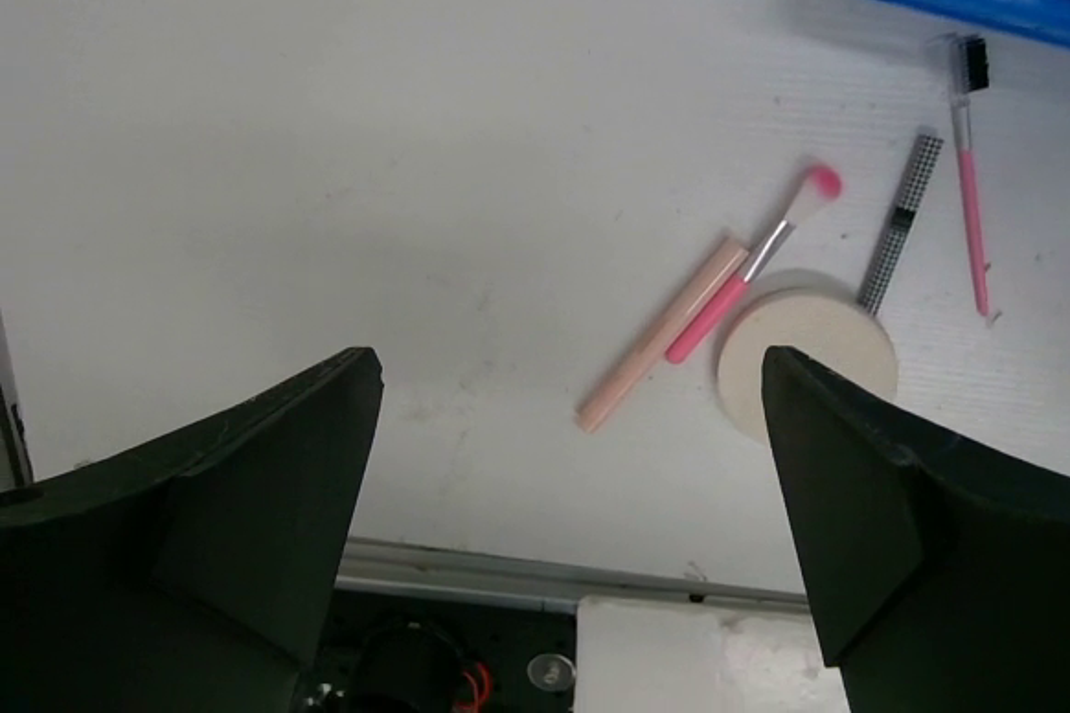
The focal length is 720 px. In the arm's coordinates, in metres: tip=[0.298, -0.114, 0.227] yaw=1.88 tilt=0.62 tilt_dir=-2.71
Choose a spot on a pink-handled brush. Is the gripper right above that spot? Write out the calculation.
Pink-handled brush: at (819, 188)
Spot straight below the gripper: (621, 198)
Offset right in the image ~ 0.094 m
Offset up in the image ~ 0.006 m
Image right, in the arm's axes = (cos(yaw), sin(yaw)) = (cos(1.88), sin(1.88)) = (-0.304, 0.953)
Image up, in the arm's axes = (-sin(yaw), cos(yaw)) = (-0.953, -0.304)
Move = offset right * image right + offset up * image up = 0.094 * (-0.304, 0.953) + 0.006 * (-0.953, -0.304) = (-0.034, 0.088) m
New position = tip + move = (0.298, -0.114) + (-0.034, 0.088) = (0.264, -0.026) m
Length of the move = sqrt((-0.034)**2 + 0.088**2) = 0.094 m
Lined up (within 0.02 m)? 0.094 >= 0.02, so no
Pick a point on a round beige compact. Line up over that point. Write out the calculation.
Round beige compact: at (835, 331)
Spot straight below the gripper: (621, 198)
Offset right in the image ~ 0.108 m
Offset up in the image ~ -0.066 m
Image right, in the arm's axes = (cos(yaw), sin(yaw)) = (cos(1.88), sin(1.88)) = (-0.304, 0.953)
Image up, in the arm's axes = (-sin(yaw), cos(yaw)) = (-0.953, -0.304)
Move = offset right * image right + offset up * image up = 0.108 * (-0.304, 0.953) + (-0.066) * (-0.953, -0.304) = (0.030, 0.123) m
New position = tip + move = (0.298, -0.114) + (0.030, 0.123) = (0.328, 0.009) m
Length of the move = sqrt(0.030**2 + 0.123**2) = 0.127 m
Lined up already (within 0.02 m)? 0.127 >= 0.02, so no
